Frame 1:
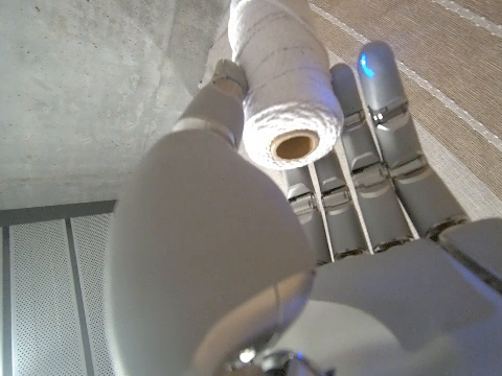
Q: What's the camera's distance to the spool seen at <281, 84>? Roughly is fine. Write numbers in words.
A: one hundred six millimetres
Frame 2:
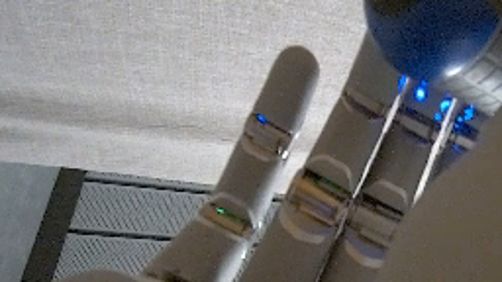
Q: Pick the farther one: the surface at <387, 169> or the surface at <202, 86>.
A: the surface at <202, 86>
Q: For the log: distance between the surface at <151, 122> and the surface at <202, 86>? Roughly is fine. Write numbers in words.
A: one hundred four millimetres
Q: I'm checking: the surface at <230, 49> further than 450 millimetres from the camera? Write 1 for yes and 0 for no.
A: 1
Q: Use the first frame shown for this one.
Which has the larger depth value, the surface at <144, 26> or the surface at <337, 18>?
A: the surface at <144, 26>
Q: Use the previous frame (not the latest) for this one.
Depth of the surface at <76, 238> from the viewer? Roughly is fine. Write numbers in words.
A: one thousand one hundred eighteen millimetres
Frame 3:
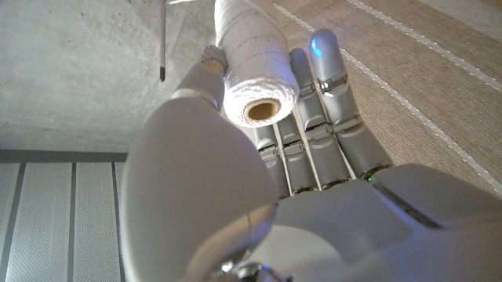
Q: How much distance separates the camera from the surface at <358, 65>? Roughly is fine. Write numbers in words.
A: four hundred seventy-one millimetres
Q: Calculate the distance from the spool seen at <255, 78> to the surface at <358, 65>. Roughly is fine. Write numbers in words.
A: five hundred two millimetres
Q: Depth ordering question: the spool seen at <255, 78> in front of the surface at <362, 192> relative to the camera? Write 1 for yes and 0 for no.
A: 0
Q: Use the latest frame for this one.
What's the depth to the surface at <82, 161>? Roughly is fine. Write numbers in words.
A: one thousand forty-seven millimetres
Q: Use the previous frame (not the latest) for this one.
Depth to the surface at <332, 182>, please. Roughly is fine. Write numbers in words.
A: one hundred seventeen millimetres
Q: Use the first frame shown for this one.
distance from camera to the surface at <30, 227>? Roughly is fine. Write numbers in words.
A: one thousand seventy-seven millimetres
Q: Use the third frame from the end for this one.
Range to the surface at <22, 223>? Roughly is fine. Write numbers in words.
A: one thousand seventy-seven millimetres
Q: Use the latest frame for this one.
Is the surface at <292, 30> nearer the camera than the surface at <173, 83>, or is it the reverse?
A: the surface at <292, 30>
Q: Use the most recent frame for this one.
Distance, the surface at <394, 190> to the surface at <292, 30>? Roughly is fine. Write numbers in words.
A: six hundred ninety-six millimetres
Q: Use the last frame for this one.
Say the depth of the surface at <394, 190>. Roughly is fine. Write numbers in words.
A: sixty-one millimetres
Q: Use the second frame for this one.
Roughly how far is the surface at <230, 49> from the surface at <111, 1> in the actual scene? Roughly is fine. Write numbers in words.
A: one hundred thirty-eight millimetres
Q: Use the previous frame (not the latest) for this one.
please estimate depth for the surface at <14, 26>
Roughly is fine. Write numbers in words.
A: six hundred thirty-three millimetres
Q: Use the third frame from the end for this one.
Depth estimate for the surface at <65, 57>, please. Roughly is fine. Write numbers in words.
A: eight hundred fifty-two millimetres
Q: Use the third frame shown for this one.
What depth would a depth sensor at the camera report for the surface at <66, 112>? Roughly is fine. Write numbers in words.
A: nine hundred millimetres
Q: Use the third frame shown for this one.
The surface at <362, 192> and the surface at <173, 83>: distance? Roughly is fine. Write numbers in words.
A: one thousand one hundred seventy millimetres
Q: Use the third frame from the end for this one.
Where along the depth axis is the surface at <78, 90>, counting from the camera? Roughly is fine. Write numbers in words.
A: nine hundred twenty-nine millimetres
